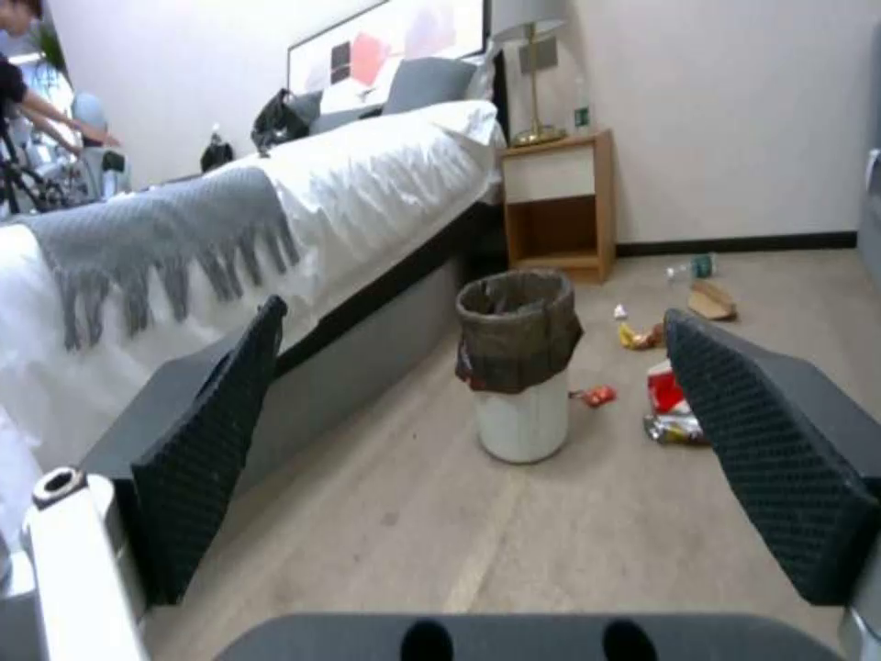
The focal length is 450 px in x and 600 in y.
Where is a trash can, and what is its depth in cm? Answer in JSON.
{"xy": [521, 327], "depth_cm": 85.0}
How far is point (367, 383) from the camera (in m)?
1.315
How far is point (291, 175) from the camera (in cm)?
104.2
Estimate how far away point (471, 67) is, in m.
1.916
